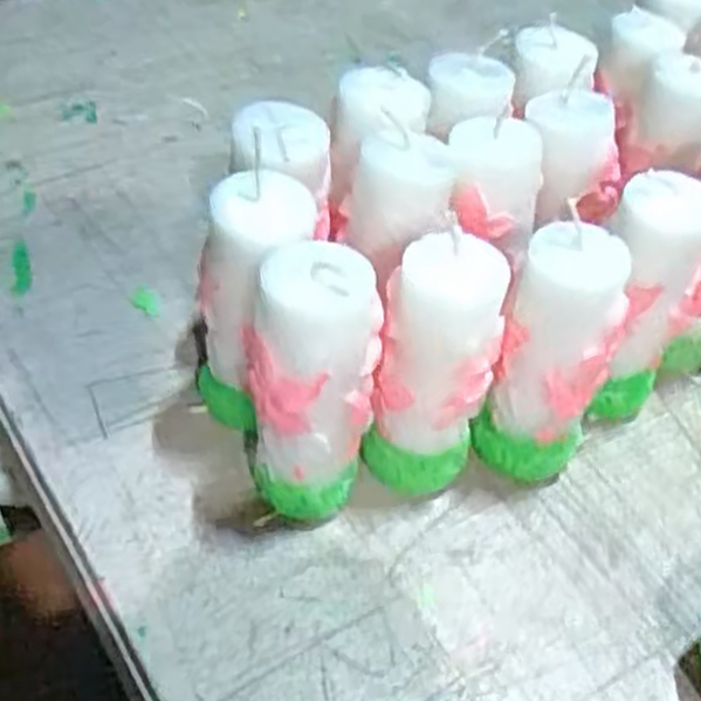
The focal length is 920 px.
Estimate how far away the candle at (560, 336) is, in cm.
35.1
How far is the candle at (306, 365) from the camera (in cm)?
32.9
